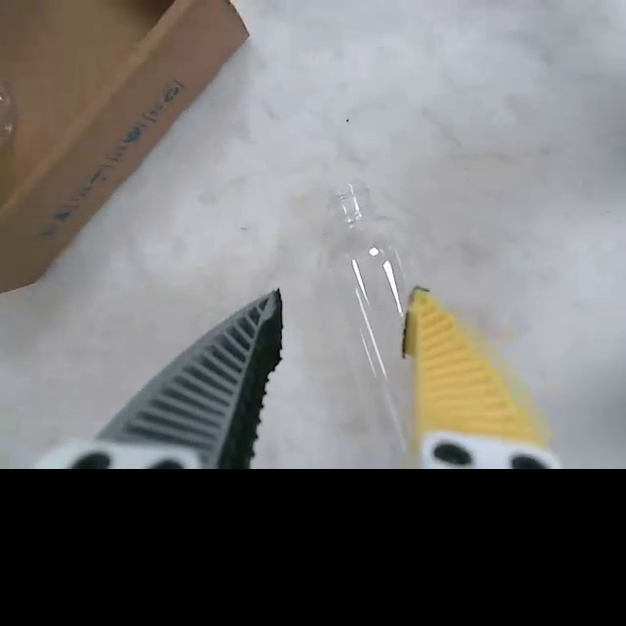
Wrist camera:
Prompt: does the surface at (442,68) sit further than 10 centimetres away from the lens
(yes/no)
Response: yes

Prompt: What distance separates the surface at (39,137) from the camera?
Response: 23.1 centimetres

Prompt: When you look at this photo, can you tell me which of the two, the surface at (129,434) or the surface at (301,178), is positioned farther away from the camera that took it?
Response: the surface at (301,178)

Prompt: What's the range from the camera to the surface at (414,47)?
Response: 19.8 centimetres

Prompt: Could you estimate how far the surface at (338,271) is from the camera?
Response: 21.0 centimetres

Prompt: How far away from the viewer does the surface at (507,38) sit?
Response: 19.1 centimetres

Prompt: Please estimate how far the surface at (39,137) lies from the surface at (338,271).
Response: 17.1 centimetres

